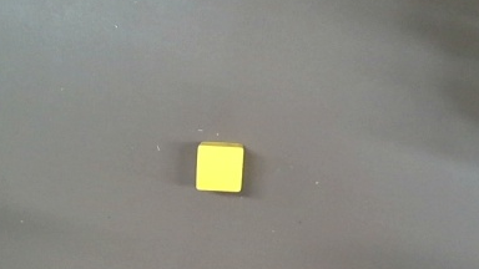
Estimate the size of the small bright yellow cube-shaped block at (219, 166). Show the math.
Physical size ≈ 5.3 cm
Edges: (218, 190), (221, 142)
Size in pixels = √((221 - 218)² + (190 - 142)²) = 48 px
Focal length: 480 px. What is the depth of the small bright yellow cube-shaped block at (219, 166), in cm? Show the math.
Distance from the camera = focal length · physical size / size in pixels = 480 · 5.3 / 48 = 53.0 cm
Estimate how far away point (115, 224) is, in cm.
59.0
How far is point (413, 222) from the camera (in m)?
0.587
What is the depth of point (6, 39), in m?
0.542
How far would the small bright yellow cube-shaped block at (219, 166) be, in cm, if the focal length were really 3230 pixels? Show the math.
Distance from the camera = focal length · physical size / size in pixels = 3230 · 5.3 / 48 = 356.6 cm
